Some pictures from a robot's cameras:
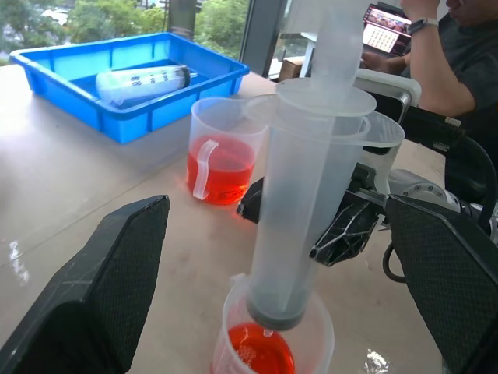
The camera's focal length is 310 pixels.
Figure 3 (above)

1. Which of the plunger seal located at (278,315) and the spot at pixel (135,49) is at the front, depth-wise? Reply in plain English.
Closer: the plunger seal located at (278,315)
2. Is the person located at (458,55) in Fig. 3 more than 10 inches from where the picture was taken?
yep
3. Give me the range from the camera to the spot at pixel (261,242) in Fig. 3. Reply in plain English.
6.6 inches, roughly.
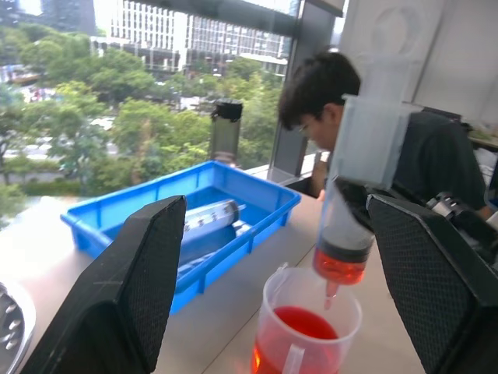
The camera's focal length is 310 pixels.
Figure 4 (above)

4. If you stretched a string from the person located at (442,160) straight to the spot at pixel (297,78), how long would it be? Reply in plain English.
They're about 17.8 inches apart.
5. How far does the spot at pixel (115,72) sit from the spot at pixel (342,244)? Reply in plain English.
Somewhere around 27.3 inches.
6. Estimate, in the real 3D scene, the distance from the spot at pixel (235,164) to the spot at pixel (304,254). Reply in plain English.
Somewhere around 10.1 inches.
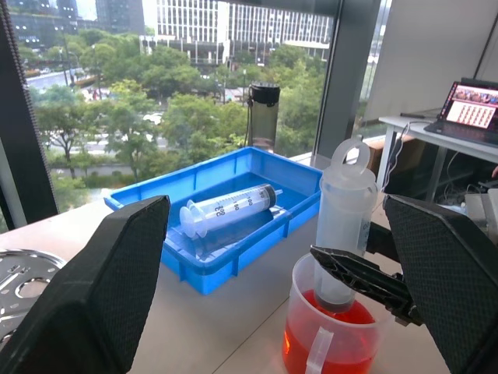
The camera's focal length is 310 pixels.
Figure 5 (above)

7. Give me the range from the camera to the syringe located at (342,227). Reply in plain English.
About 9.3 inches from the camera.
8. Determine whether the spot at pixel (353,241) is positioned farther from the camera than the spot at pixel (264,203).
nope
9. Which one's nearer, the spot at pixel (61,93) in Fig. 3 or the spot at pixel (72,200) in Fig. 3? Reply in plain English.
The spot at pixel (72,200) in Fig. 3 is the nearer one.
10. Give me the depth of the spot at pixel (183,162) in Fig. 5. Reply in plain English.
41.2 inches or so.
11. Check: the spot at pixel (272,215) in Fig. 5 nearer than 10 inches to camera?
nope
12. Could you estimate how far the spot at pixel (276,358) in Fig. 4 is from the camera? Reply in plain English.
It's about 10.5 inches away.
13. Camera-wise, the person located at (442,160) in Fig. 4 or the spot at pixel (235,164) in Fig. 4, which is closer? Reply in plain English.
The nearer one is the spot at pixel (235,164) in Fig. 4.
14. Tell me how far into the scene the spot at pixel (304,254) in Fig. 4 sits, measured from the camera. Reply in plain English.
Its depth is about 19.7 inches.
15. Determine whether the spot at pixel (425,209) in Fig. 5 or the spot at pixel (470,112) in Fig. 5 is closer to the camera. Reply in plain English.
The spot at pixel (425,209) in Fig. 5 is nearer the lens.
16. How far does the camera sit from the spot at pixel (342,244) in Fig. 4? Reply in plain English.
9.0 inches from the camera.
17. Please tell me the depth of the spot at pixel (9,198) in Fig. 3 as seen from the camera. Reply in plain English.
11.4 inches from the camera.
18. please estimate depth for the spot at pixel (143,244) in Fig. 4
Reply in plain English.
Somewhere near 2.6 inches.
